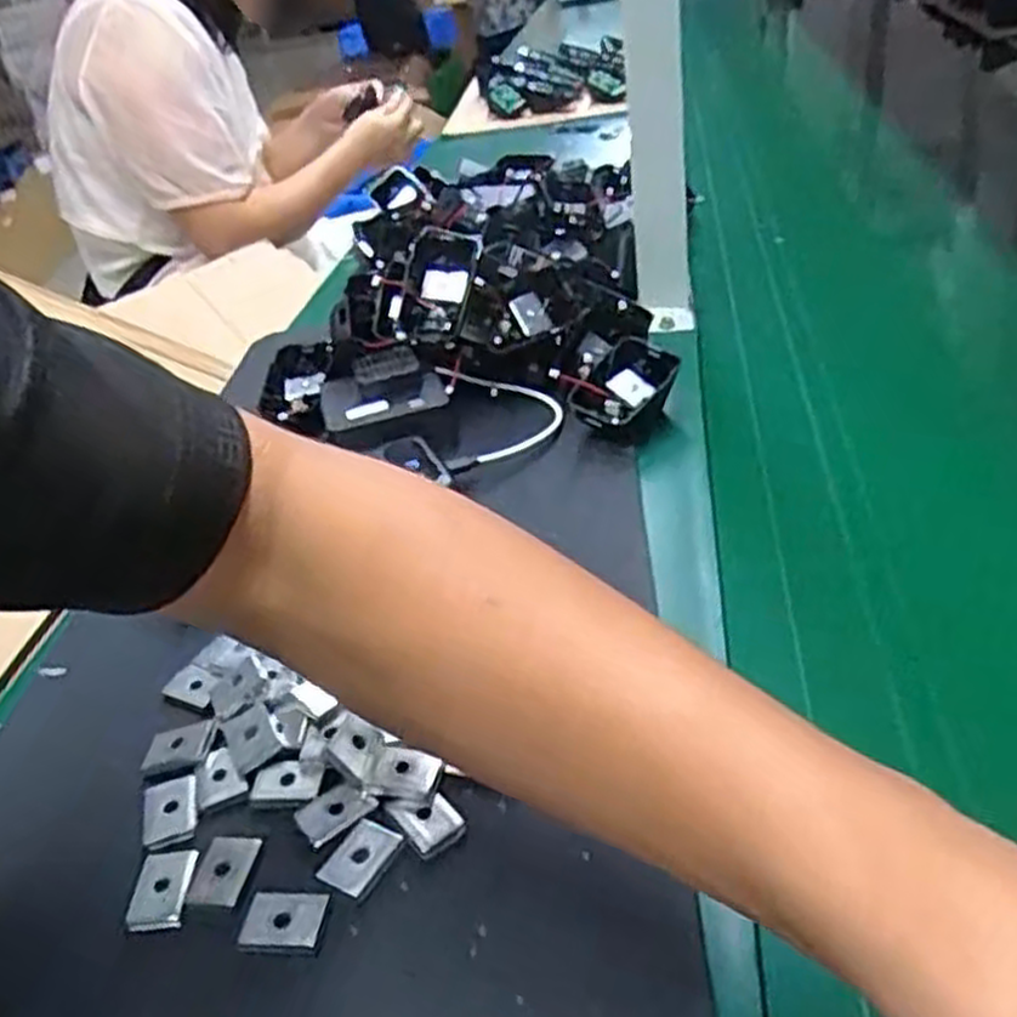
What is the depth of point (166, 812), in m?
0.368
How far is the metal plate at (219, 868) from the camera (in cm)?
34.2
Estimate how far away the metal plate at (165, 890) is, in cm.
33.9
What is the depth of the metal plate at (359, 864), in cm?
33.8
